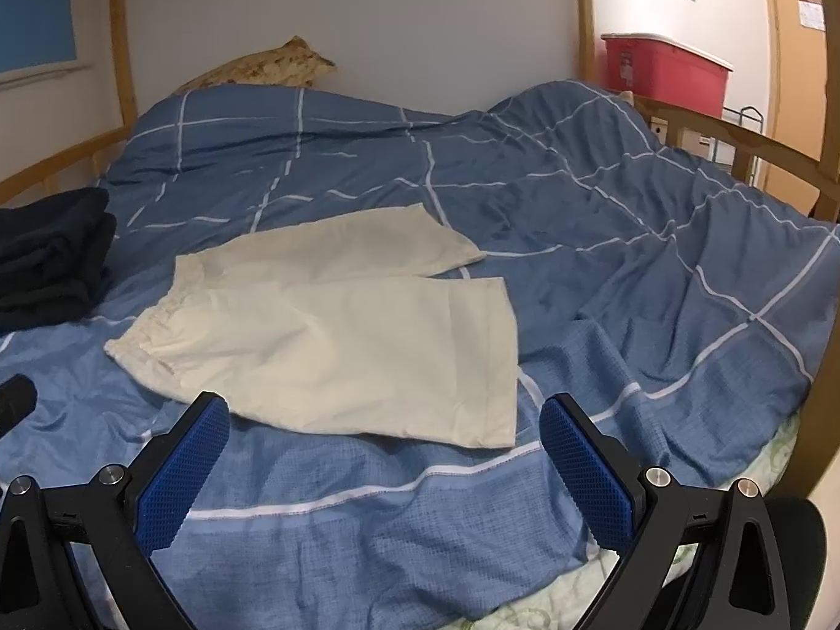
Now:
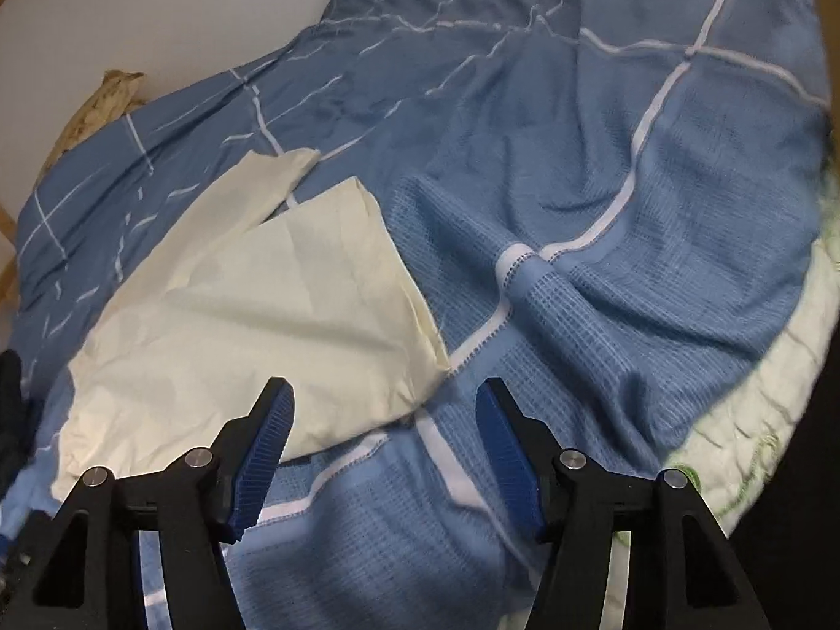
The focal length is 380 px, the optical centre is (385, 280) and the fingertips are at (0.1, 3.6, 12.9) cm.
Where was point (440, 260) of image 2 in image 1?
[588, 372]
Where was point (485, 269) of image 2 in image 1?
[616, 386]
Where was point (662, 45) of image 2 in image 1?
[739, 305]
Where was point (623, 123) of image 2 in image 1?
[696, 345]
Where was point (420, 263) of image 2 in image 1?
[576, 368]
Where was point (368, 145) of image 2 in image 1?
[531, 267]
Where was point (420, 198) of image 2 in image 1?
[593, 337]
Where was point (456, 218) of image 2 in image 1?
[612, 356]
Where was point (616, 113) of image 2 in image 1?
[695, 337]
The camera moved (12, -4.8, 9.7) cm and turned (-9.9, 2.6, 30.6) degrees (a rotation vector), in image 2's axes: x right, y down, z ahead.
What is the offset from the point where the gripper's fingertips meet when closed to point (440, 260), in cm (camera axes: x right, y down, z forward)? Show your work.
Match in image 1: (588, 372)
Lens distortion: too large to triangulate
Depth ≈ 16.0 cm
Right of the camera = (x − centre x) × depth / focal length = (440 − 385) × 16.0 / 380 = 2.3 cm
Down from the camera = (y − centre y) × depth / focal length = (260 − 280) × 16.0 / 380 = -0.8 cm
From the fingertips = (right, down, depth) − fingertips = (2.3, -0.8, 16.0) − (0.1, 3.6, 12.9) = (2.2, -4.4, 3.1) cm
Between the fingers? no
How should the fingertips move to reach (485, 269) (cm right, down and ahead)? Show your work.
Match in image 1: (616, 386)
Lens distortion: too large to triangulate
Depth ≈ 13.4 cm
Right of the camera = (x − centre x) × depth / focal length = (485 − 385) × 13.4 / 380 = 3.5 cm
Down from the camera = (y − centre y) × depth / focal length = (269 − 280) × 13.4 / 380 = -0.4 cm
From the fingertips = (right, down, depth) − fingertips = (3.5, -0.4, 13.4) − (0.1, 3.6, 12.9) = (3.4, -4.0, 0.5) cm
Between the fingers? no
